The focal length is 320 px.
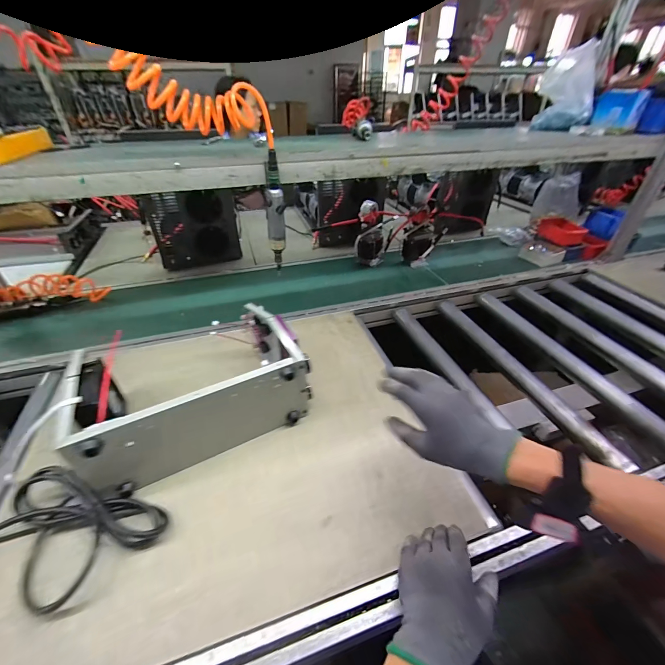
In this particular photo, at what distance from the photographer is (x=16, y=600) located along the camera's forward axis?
401mm

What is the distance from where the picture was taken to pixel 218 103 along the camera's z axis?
0.564 m

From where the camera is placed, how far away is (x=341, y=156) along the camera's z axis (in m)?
0.696

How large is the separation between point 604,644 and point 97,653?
46.07 inches

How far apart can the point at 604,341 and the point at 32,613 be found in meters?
1.296

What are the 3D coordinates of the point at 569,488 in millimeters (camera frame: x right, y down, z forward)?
(234, 154, 312)

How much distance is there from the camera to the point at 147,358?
725 mm

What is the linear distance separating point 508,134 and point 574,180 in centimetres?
37.8

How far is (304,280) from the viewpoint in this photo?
109.3cm

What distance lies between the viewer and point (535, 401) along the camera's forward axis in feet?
2.373

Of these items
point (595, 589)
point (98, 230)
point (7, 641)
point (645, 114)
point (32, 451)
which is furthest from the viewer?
point (98, 230)

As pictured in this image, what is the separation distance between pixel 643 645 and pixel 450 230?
1371mm

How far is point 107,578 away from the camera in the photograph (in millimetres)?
414

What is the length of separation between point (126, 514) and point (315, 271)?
2.916 feet

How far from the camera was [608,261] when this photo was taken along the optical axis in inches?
47.48

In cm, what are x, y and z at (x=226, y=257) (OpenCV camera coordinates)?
(-39.7, -28.2, 118.3)

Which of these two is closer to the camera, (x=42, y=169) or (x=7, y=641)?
(x=7, y=641)

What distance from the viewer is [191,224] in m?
1.088

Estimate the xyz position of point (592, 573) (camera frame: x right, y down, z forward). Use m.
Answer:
(0.677, 0.628, 0.824)

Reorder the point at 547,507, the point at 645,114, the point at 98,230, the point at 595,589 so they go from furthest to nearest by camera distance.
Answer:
1. the point at 98,230
2. the point at 645,114
3. the point at 595,589
4. the point at 547,507

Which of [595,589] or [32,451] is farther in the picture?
[595,589]

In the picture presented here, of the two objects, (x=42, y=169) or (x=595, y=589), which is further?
(x=595, y=589)
